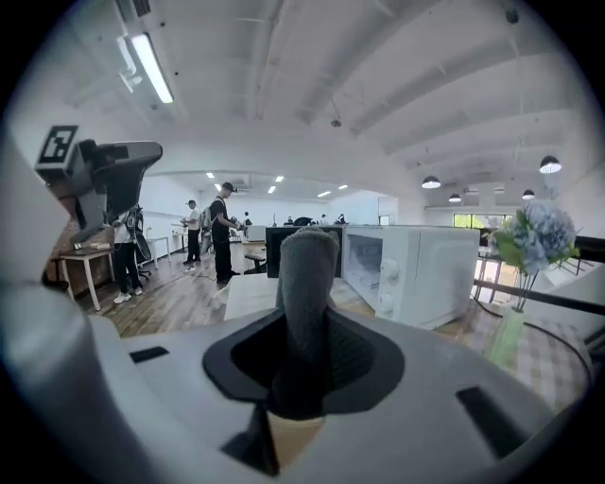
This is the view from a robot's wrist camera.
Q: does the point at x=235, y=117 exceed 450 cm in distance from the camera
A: No.
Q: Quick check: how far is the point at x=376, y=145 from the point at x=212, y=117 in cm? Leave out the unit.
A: 459
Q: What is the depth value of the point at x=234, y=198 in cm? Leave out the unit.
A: 563
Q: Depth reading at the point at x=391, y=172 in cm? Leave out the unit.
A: 415
